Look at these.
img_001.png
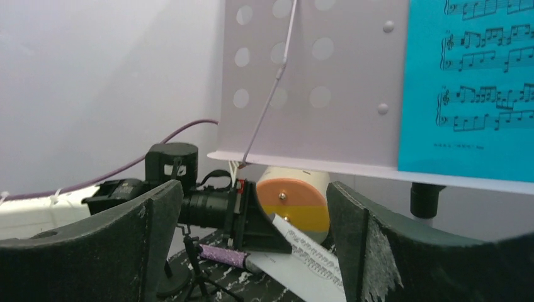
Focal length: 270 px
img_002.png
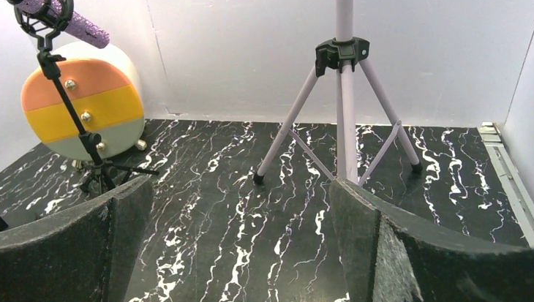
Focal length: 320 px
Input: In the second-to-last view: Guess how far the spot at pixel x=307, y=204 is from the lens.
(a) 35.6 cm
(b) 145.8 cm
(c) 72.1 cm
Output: c
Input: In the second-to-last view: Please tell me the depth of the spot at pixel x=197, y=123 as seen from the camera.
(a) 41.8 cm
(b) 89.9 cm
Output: b
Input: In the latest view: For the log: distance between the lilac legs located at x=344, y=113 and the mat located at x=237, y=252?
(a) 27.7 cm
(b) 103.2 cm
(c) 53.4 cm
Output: a
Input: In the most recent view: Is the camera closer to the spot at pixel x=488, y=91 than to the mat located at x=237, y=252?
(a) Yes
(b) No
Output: b
